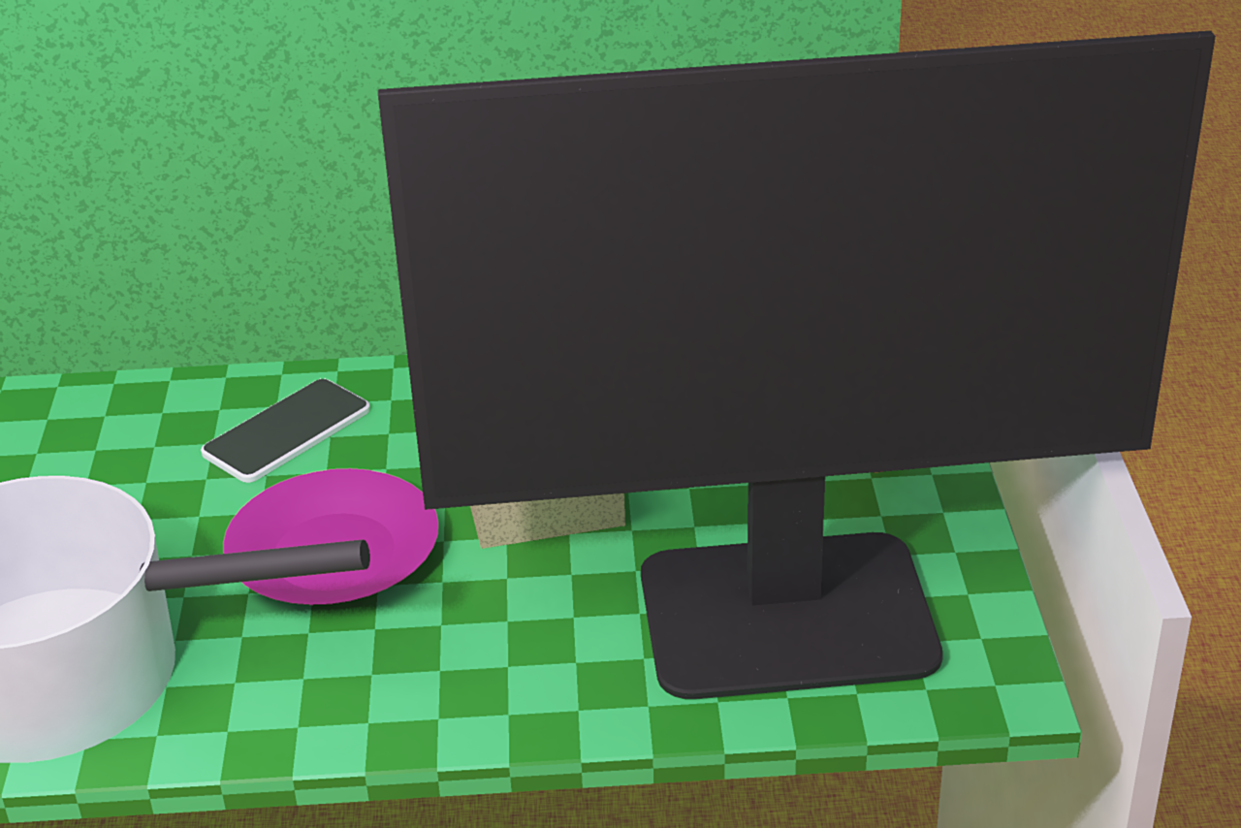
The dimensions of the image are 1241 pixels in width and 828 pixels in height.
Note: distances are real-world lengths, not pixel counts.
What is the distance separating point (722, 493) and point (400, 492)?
0.899 feet

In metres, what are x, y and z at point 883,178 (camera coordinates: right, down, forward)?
(0.177, -0.158, 1.328)

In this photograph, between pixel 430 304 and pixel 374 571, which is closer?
pixel 430 304

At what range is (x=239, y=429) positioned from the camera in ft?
5.805

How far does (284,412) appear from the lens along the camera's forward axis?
70.40 inches

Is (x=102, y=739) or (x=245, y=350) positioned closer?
(x=102, y=739)

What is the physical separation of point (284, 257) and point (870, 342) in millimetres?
985

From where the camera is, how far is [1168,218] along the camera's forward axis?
1368mm

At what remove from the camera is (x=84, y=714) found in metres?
1.441

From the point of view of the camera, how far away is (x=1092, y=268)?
1.386 meters

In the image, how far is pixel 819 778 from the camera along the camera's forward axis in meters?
2.447

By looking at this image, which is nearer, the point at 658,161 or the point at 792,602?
the point at 658,161

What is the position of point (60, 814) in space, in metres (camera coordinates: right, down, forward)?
(-0.409, 0.293, 1.438)

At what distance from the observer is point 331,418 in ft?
5.835

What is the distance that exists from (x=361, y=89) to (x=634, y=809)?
93.5 centimetres

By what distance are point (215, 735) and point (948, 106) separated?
0.701 m

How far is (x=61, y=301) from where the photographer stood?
2.226 metres
